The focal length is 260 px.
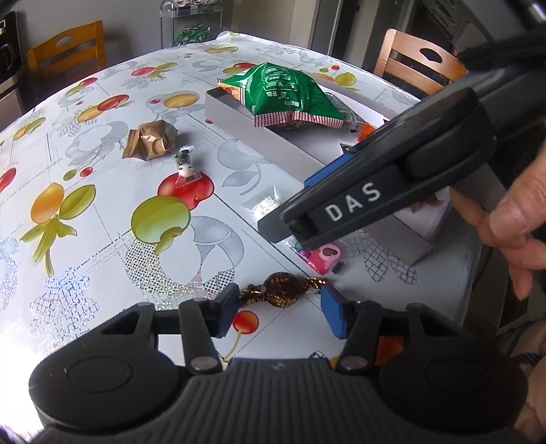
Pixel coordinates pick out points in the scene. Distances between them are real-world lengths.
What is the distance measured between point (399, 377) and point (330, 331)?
11.7cm

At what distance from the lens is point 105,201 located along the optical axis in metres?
0.206

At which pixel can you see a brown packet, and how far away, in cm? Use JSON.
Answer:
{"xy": [149, 139], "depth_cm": 22.7}

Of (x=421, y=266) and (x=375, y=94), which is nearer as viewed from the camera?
(x=421, y=266)

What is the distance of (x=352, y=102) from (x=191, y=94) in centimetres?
25.2

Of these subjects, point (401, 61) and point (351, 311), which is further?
point (401, 61)

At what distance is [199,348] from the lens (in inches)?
2.61

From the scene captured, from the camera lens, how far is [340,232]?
3.50 inches

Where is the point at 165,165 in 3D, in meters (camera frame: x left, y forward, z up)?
(0.117, 0.243, 0.066)

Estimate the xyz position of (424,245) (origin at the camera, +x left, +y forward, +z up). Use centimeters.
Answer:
(-11.5, 17.5, -1.4)

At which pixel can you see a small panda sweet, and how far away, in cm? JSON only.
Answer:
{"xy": [185, 167], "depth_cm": 22.3}

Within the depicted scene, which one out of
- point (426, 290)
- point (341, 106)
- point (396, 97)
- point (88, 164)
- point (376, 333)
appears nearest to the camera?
point (376, 333)

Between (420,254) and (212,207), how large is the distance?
0.181 m

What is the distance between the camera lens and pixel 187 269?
0.584 ft

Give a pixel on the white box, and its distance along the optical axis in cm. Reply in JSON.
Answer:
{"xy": [239, 117], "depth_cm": 24.9}

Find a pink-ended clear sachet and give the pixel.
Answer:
(322, 254)

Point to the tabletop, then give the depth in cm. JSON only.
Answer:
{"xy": [102, 211], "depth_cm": 19.8}

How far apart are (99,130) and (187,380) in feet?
1.208

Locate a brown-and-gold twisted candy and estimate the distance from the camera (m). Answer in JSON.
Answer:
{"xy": [283, 289], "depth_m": 0.168}

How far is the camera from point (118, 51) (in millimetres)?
930

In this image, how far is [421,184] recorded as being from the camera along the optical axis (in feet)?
0.220

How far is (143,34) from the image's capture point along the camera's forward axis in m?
0.963

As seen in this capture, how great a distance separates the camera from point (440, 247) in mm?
216
